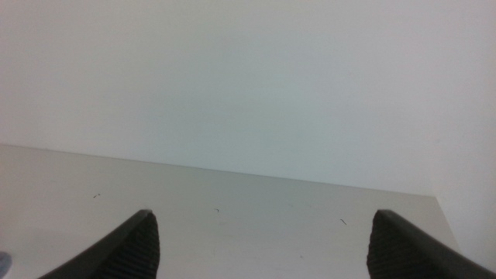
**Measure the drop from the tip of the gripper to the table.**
Roughly 0.273 m

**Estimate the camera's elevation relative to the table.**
Roughly 0.351 m

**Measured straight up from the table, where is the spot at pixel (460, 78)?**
Roughly 0.214 m

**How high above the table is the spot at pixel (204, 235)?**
Roughly 0.000 m

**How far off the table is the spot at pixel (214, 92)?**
Roughly 0.169 m

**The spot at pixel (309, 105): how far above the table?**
Roughly 0.154 m

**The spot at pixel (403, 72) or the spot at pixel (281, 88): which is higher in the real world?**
The spot at pixel (403, 72)

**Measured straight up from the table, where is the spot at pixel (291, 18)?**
Roughly 0.299 m

